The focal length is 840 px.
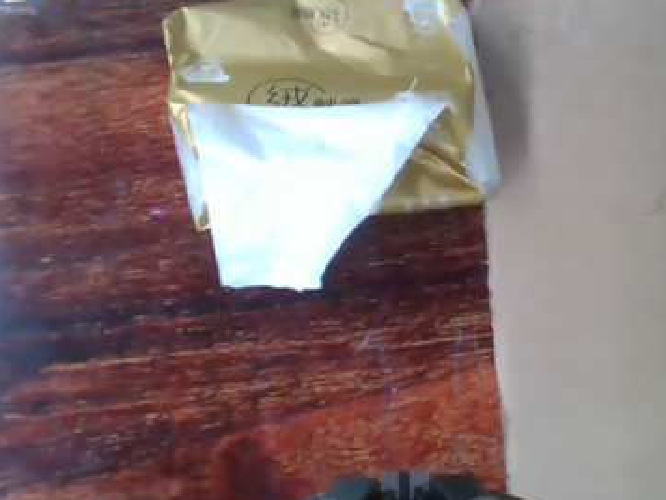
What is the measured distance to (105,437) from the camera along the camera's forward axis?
42.1 cm

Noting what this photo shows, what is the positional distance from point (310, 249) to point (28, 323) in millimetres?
154

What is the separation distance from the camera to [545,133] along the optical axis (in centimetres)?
38.5

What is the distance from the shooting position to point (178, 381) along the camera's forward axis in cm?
41.6

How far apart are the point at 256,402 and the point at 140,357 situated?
2.33 inches

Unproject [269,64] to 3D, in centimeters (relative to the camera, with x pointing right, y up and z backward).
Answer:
(-2.6, 7.7, -35.5)

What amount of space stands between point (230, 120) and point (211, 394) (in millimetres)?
141

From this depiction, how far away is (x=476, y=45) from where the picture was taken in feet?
1.26

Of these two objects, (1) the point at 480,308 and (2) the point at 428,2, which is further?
(1) the point at 480,308

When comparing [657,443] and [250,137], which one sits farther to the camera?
[657,443]

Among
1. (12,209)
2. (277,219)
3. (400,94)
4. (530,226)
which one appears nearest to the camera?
(400,94)

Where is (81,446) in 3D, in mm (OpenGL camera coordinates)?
(-120, -95, -422)

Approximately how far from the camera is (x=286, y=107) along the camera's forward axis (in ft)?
1.12

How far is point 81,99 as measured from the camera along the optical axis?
16.14 inches

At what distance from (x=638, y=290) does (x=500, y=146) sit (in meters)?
0.09

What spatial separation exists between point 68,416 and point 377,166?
20.3 cm

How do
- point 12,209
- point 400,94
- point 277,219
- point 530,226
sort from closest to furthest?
point 400,94 < point 277,219 < point 530,226 < point 12,209

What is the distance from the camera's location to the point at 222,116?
34.8cm

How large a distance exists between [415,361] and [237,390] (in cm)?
8.7

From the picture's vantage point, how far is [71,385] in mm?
421

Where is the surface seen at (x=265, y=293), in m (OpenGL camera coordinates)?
(-0.032, -0.021, -0.408)

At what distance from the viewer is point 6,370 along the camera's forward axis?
42.3cm

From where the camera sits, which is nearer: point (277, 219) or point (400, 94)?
point (400, 94)
